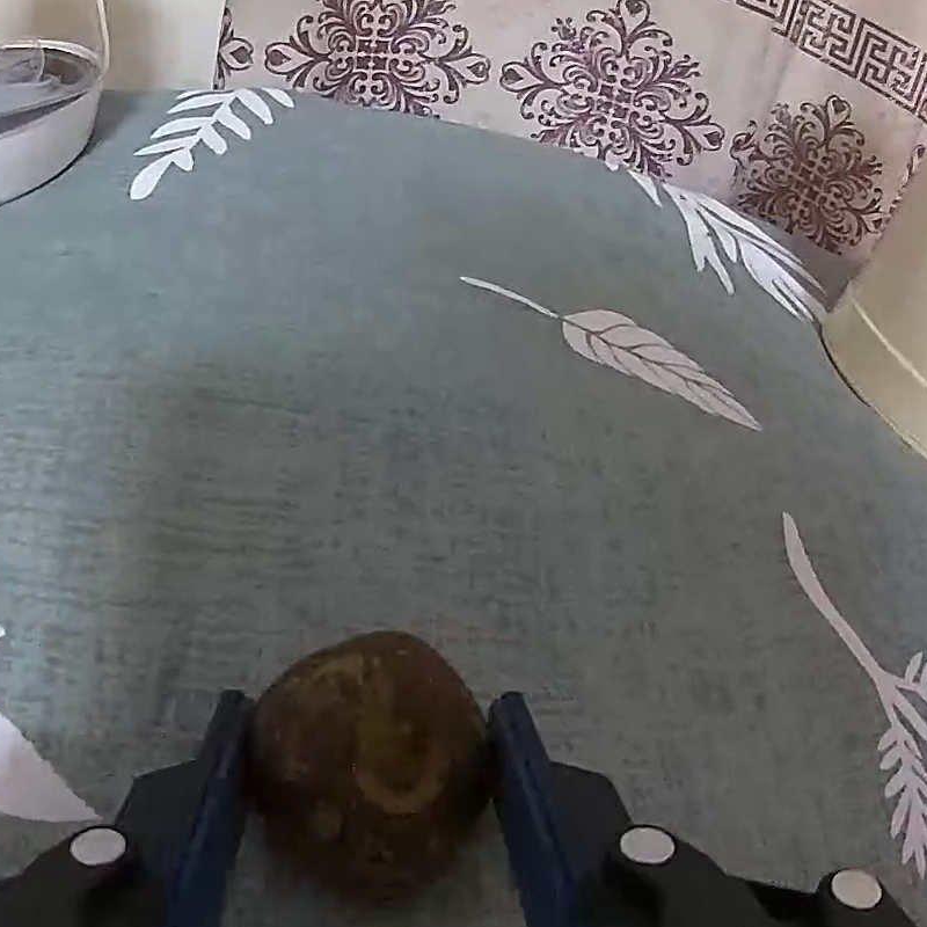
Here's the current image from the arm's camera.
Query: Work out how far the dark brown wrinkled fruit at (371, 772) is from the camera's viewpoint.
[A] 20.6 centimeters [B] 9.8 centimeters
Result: [B]
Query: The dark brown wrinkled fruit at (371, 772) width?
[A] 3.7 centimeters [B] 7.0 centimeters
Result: [A]
